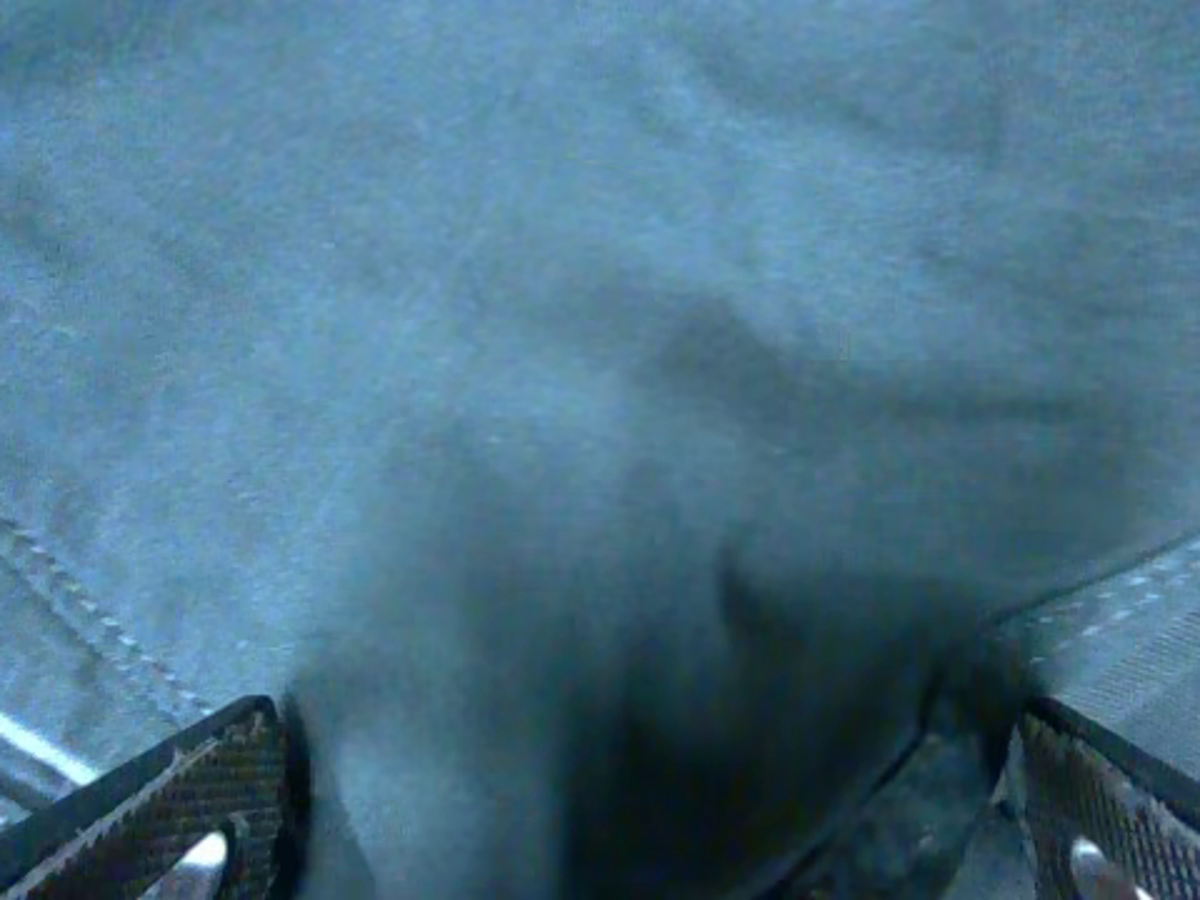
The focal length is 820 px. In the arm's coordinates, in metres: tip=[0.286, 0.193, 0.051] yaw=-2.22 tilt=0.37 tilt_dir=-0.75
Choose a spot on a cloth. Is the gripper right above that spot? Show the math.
Cloth: pixel (518, 373)
Going straight down, the gripper lands at: (647, 724)
Offset right in the picture ~ -0.017 m
Offset up in the picture ~ 0.042 m
Picture right, in the arm's axes = (cos(yaw), sin(yaw)) = (cos(-2.22), sin(-2.22)) = (-0.605, -0.797)
Picture up, in the arm's axes = (-sin(yaw), cos(yaw)) = (0.797, -0.605)
Move = offset right * picture right + offset up * picture up = -0.017 * (-0.605, -0.797) + 0.042 * (0.797, -0.605) = (0.044, -0.012) m
New position = tip + move = (0.286, 0.193) + (0.044, -0.012) = (0.330, 0.181) m
Distance to move = sqrt(0.044**2 + (-0.012)**2) = 0.046 m
Lined up (within 0.02 m)? 0.046 >= 0.02, so no
